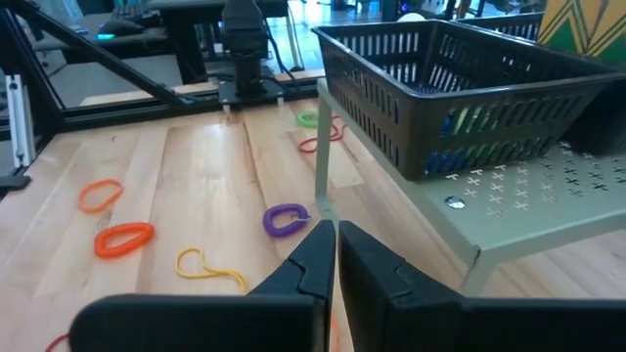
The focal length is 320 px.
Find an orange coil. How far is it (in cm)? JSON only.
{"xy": [142, 229], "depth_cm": 35.8}
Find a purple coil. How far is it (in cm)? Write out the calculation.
Position in the image: (279, 233)
Opposite edges: (265, 228), (306, 208)
Apparent size = sqrt((306 - 265)^2 + (228 - 208)^2) = 46 px
Physical size ≈ 5.3 cm
Distance from the camera = focal length * physical size / apparent size = 320 * 5.3 / 46 = 36.9 cm
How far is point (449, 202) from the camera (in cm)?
15.3
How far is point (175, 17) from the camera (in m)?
0.95
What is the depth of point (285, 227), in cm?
35.1
